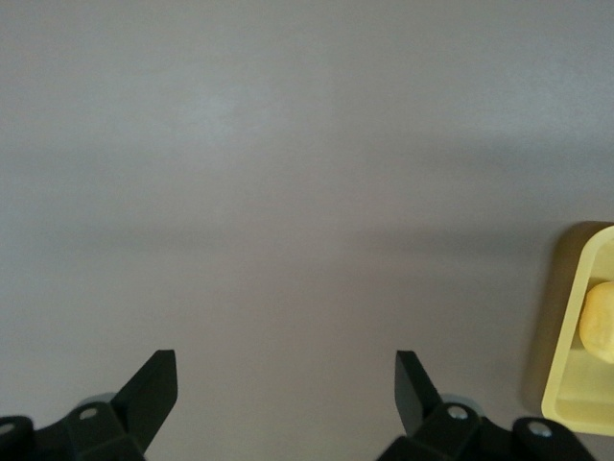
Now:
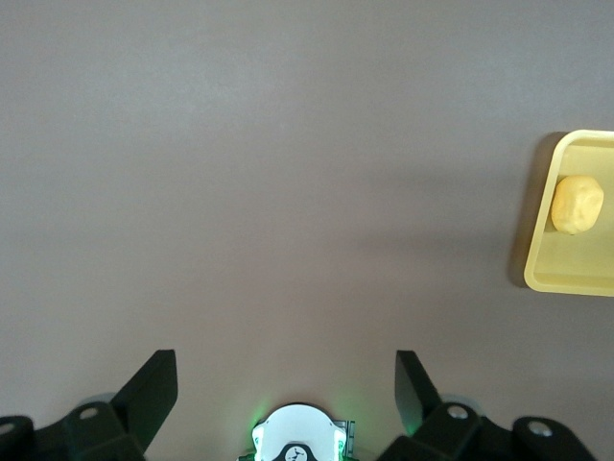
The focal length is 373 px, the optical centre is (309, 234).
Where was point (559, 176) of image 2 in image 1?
[592, 279]
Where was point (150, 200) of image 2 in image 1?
[74, 288]
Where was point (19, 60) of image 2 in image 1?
out of view
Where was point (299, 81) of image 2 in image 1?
[240, 154]
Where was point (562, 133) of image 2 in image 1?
[599, 225]
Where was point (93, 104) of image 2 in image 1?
[3, 178]
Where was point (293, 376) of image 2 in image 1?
out of view
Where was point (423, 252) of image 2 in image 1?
hidden
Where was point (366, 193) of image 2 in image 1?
[330, 292]
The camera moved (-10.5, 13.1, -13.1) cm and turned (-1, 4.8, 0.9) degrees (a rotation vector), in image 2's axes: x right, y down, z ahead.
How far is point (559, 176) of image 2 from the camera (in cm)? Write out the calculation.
Same point in image 1: (592, 279)
Lens distortion: small
Corrected for the turn = (592, 279) rotated by (1, -4.8, -0.9) degrees = (546, 266)
Disparity in y = 266 - 176 = 90 px
Pixels from centre = 266 - 234 = 32 px
Depth = (focal length × move down - pixels from centre × move ahead) / disparity = (373 × 13.1 - 32 × (-13.1)) / 90 = (4886.3 - (-419.2)) / 90 = 5305.5 / 90 = 59.0 cm
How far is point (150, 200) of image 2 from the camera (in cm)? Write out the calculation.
Same point in image 1: (74, 288)
Lens distortion: small
Corrected for the turn = (74, 288) rotated by (1, -4.8, -0.9) degrees = (29, 289)
Disparity in x = 29 - 150 = -121 px
Pixels from centre = 29 - 309 = -280 px
Depth = (focal length × move right - pixels from centre × move ahead) / disparity = (373 × (-10.5) - (-280) × (-13.1)) / (-121) = (-3916.5 - 3668) / (-121) = -7584.5 / (-121) = 62.7 cm
